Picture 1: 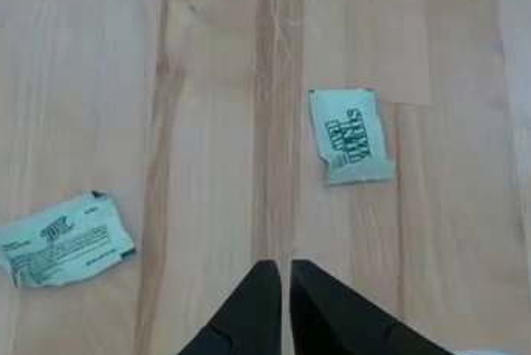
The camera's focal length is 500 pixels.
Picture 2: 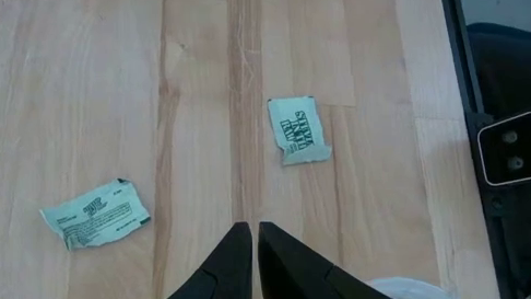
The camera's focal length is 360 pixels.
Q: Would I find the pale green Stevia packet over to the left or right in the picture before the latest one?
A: left
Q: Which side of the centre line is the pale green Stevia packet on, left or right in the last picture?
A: left
